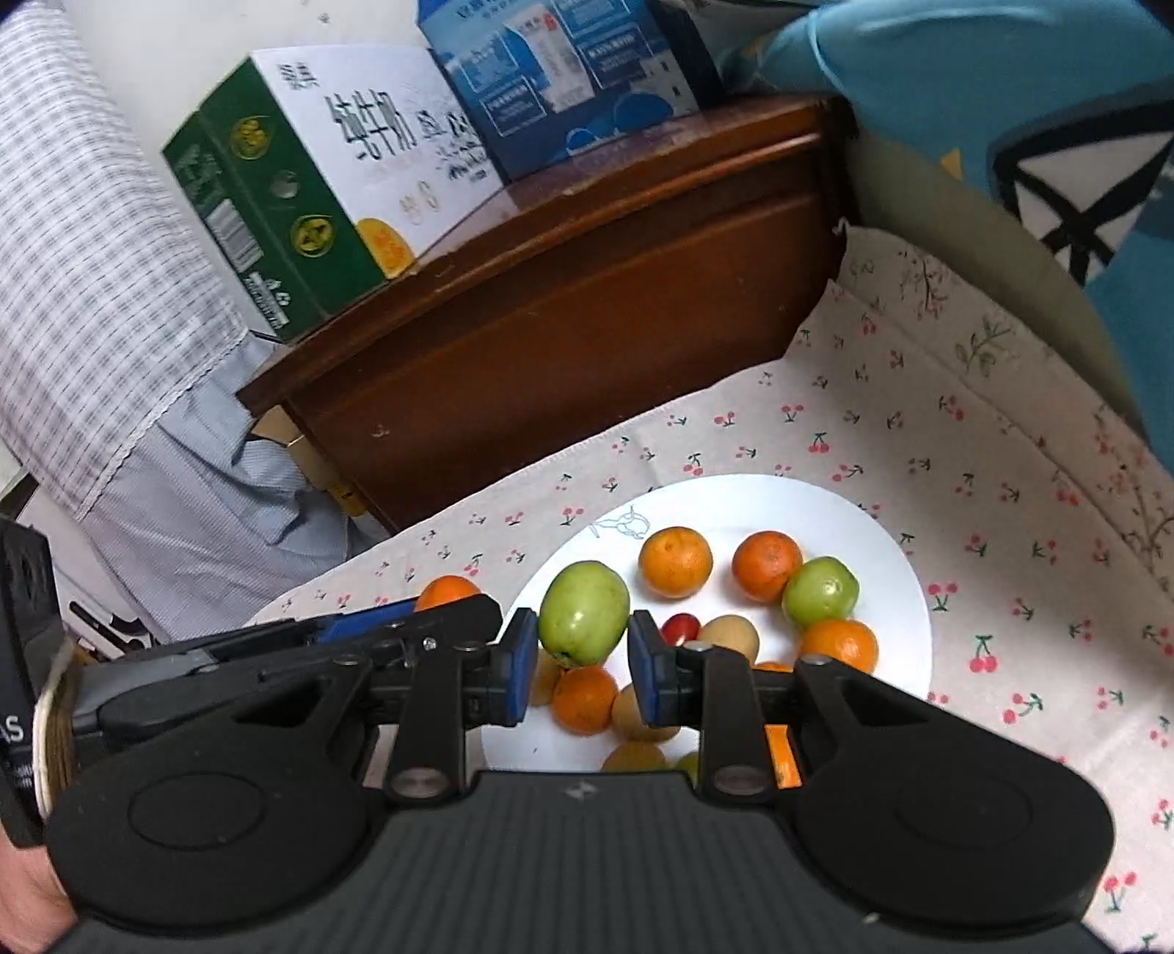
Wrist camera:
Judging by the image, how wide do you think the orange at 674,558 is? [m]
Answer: About 0.033 m, judging by the image.
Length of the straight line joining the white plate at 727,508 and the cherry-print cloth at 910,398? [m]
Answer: Just about 0.120 m.
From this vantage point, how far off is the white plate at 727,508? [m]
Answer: The white plate at 727,508 sits about 0.275 m away.
